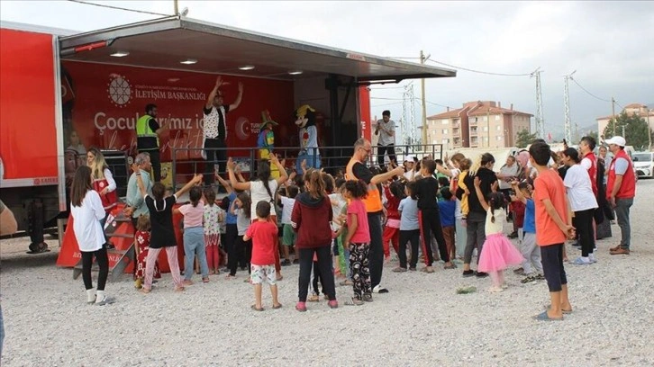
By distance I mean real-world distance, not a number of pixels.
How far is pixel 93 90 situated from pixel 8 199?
2773 millimetres

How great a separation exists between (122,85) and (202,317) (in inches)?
269

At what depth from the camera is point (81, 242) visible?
8102 mm

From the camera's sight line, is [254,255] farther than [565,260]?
No

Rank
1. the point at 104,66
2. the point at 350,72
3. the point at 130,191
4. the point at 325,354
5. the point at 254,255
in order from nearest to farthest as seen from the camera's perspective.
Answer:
the point at 325,354 → the point at 254,255 → the point at 130,191 → the point at 104,66 → the point at 350,72

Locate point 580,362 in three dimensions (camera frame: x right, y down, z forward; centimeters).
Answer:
(187, 132, 520)

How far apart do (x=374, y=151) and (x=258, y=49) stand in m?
6.40

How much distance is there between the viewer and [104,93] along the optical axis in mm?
12539

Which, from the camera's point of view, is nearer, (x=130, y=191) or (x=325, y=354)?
(x=325, y=354)

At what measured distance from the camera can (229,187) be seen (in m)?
10.9

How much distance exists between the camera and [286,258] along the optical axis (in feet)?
36.2

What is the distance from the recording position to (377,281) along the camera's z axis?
27.6 feet

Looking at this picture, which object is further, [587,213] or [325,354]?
[587,213]

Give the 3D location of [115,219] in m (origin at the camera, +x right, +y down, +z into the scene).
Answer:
(-3.04, 0.53, 10.16)

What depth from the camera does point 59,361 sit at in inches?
235

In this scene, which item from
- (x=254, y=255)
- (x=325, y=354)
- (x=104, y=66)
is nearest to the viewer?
(x=325, y=354)

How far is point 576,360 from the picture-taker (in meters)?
5.25

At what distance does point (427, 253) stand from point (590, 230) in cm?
224

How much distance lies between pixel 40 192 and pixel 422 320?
6.58 meters

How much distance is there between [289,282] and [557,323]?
3.94m

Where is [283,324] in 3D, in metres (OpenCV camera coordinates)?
(-0.43, 1.39, 6.96)

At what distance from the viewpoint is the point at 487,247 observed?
27.8 ft

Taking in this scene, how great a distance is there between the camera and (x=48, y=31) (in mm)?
10312
